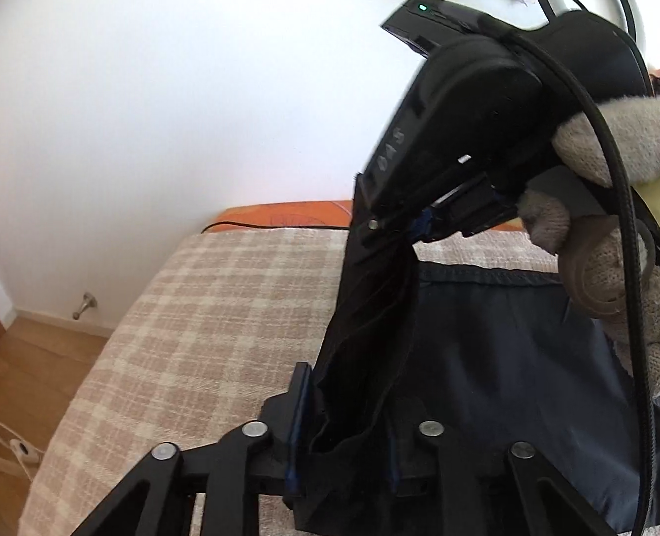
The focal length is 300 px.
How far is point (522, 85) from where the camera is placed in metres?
0.063

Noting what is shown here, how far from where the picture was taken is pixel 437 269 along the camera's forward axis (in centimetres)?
24.2

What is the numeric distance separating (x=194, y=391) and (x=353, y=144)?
1.077ft

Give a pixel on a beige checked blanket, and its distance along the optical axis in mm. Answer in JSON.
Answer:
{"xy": [191, 320], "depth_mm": 218}

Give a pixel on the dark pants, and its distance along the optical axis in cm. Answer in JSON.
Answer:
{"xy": [522, 360], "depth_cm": 15.6}

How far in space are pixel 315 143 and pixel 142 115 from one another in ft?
0.891

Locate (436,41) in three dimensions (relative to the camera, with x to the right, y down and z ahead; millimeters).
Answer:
(40, -92, 91)

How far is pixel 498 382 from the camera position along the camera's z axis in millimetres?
145

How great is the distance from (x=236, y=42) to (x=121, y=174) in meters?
0.287

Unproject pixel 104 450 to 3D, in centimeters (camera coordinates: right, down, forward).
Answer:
(-14.1, 10.6, 12.2)

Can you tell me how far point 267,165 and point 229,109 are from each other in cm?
9.6

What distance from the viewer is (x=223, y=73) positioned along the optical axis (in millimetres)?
319

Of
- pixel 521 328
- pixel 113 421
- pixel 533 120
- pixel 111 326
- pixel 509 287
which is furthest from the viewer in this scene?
pixel 111 326

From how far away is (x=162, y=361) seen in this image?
0.184 meters

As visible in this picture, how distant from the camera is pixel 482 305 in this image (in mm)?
201

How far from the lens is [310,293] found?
236 millimetres

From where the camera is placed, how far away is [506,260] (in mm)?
249

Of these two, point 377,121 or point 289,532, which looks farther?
point 377,121
